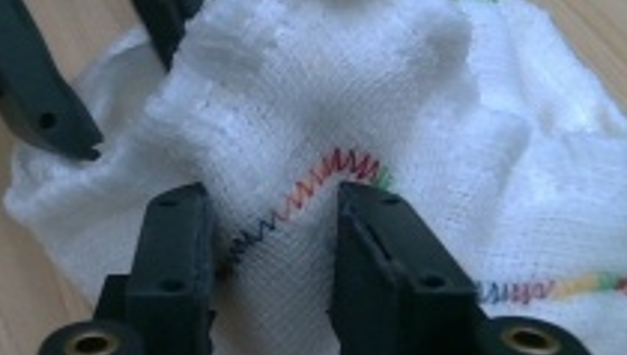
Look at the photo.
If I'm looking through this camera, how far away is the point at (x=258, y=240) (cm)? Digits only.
9.3

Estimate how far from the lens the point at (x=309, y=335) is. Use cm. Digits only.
9.5

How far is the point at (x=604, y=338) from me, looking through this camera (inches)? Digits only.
4.5

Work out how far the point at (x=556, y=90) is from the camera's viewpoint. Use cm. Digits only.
13.5

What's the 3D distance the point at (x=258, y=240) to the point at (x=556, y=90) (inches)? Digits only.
2.9

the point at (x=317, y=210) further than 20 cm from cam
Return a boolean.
False

